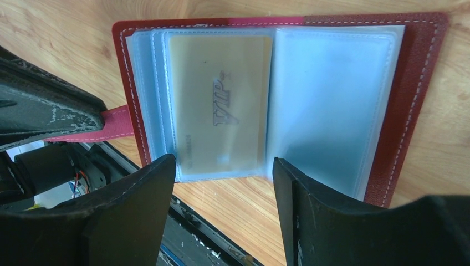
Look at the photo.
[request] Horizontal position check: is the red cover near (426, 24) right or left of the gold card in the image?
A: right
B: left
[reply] A
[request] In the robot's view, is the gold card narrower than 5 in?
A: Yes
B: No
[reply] A
